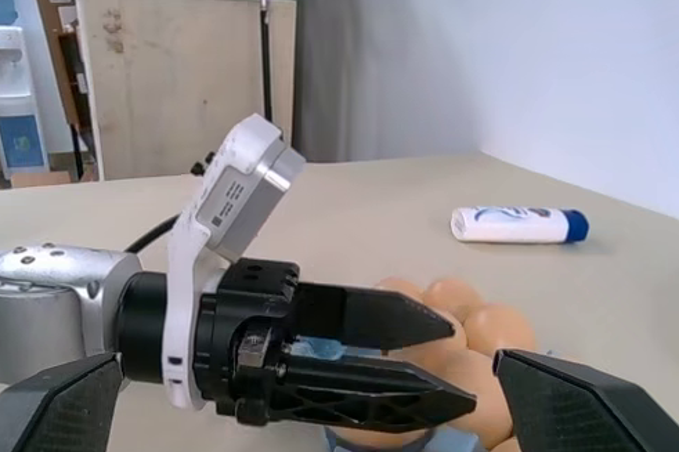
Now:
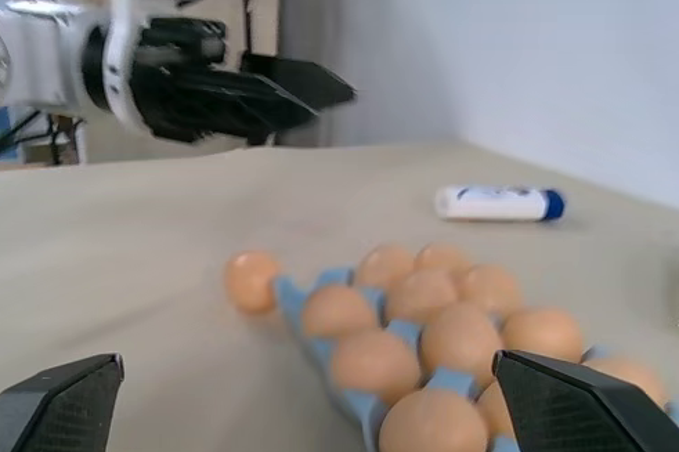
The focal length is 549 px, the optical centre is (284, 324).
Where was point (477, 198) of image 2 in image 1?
[495, 219]
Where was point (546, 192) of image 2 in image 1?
[569, 213]
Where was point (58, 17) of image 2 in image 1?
moved
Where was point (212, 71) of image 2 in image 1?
moved
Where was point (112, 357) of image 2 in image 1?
on the gripper
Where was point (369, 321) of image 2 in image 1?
hidden
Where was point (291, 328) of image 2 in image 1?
hidden
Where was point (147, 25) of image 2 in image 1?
moved
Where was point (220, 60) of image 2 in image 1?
moved
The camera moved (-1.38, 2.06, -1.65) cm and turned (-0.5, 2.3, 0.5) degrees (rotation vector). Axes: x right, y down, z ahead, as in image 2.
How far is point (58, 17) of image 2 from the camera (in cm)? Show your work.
Match in image 1: it moved, so can't triangulate
Depth ≈ 29.7 cm
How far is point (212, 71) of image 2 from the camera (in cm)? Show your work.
Match in image 1: it moved, so can't triangulate
Depth ≈ 29.5 cm
